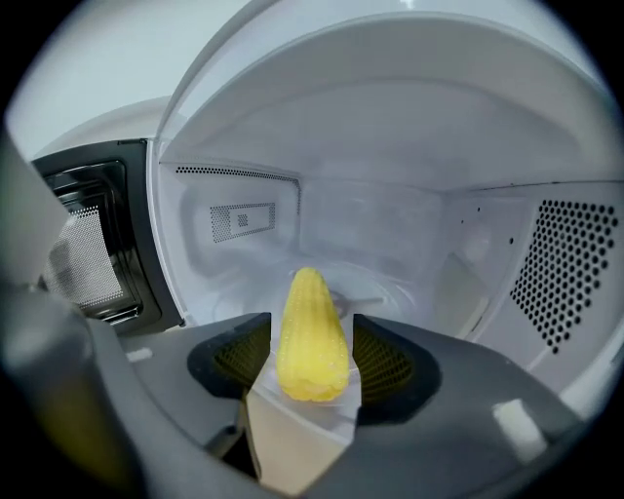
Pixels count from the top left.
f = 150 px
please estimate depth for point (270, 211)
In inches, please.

Close to 11.7 inches.

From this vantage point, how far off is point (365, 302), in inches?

8.0 inches from the camera.

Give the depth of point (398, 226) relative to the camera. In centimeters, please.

25.3 centimeters.

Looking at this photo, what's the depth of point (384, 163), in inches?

Approximately 7.5 inches.

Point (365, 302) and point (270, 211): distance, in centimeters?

~24.6 centimeters

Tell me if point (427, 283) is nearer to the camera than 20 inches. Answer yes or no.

yes

